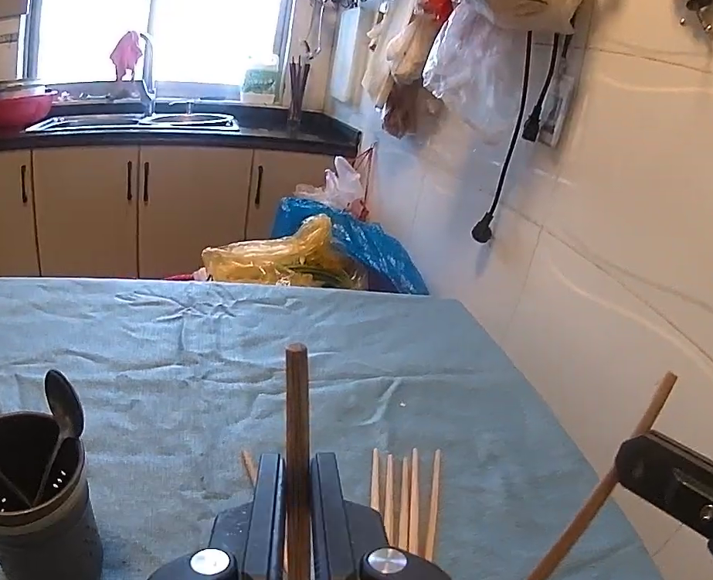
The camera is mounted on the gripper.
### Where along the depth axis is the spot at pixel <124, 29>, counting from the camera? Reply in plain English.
Estimated at 167.3 cm.

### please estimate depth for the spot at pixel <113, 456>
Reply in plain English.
Depth: 33.1 cm.

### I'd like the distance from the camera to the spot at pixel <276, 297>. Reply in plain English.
63.4 cm, roughly.

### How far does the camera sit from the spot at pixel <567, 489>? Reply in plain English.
It's about 41.2 cm away.

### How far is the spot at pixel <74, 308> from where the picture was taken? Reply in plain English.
I'd say 50.6 cm.

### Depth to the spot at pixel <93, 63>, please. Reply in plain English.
Roughly 169.6 cm.

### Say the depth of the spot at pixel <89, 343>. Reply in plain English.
The depth is 45.4 cm.

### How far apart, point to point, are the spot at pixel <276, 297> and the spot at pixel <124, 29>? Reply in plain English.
Straight line: 179.4 cm.

